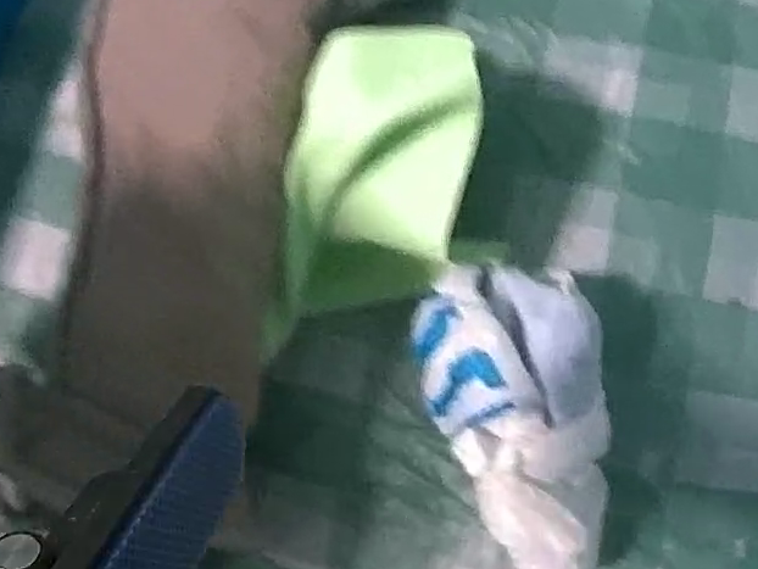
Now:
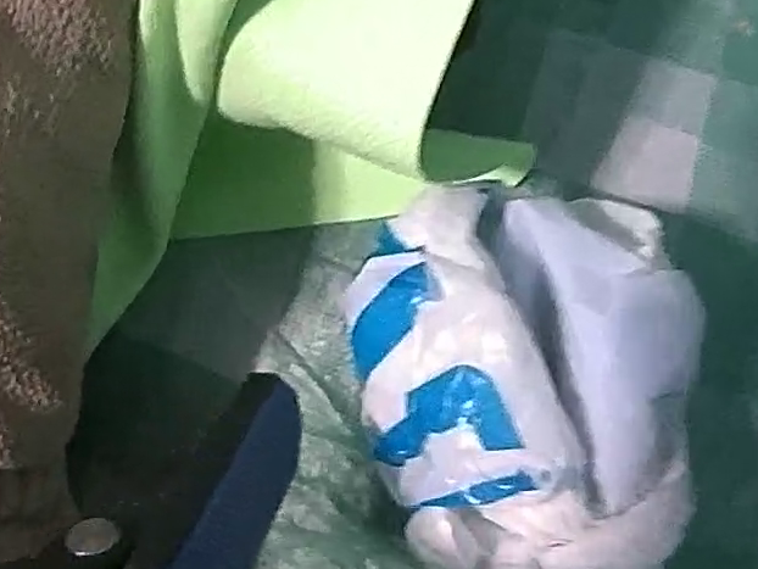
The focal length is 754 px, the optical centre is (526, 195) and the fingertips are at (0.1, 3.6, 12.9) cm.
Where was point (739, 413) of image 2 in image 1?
[646, 393]
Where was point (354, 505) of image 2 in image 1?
[417, 465]
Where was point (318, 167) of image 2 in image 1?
[387, 265]
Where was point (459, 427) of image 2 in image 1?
[474, 378]
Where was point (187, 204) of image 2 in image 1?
[303, 294]
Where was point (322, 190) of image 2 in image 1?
[388, 278]
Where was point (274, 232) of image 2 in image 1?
[359, 306]
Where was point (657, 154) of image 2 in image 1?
[583, 242]
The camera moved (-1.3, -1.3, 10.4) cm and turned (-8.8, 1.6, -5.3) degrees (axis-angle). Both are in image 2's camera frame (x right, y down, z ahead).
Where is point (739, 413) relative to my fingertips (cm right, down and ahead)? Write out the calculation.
Same point in image 1: (646, 393)
Lens distortion: large, but it has little effect on this depth
Corrected for the turn = (646, 393) rotated by (8.8, -1.6, 5.3) degrees = (608, 282)
Parallax in x = 608 - 739 = -131 px
Pixels from centre = 608 - 526 = 82 px
Depth = (focal length * move right - pixels from centre * move ahead) / parallax = (754 * (-1.3) - 82 * 10.4) / (-131) = (-980.2 - 852.8) / (-131) = -1833 / (-131) = 14.0 cm
Right of the camera ~ 4.2 cm
Down from the camera ~ 4.3 cm
Offset = (right, down, depth) - fingertips = (4.2, 4.3, 14.0) - (0.1, 3.6, 12.9) = (4.1, 0.7, 1.1) cm
Between the fingers? maybe
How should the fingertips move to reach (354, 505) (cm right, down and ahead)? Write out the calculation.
Same point in image 1: (417, 465)
Lens distortion: large, but it has little effect on this depth
Corrected for the turn = (417, 465) rotated by (8.8, -1.6, 5.3) degrees = (382, 330)
Parallax in y = 330 - 505 = -175 px
Pixels from centre = 330 - 195 = 135 px
Depth = (focal length * move down - pixels from centre * move ahead) / parallax = (754 * (-1.3) - 135 * 10.4) / (-175) = (-980.2 - 1404) / (-175) = -2384.2 / (-175) = 13.6 cm
Right of the camera ~ -3.4 cm
Down from the camera ~ 6.1 cm
Offset = (right, down, depth) - fingertips = (-3.4, 6.1, 13.6) - (0.1, 3.6, 12.9) = (-3.5, 2.5, 0.7) cm
Between the fingers? no
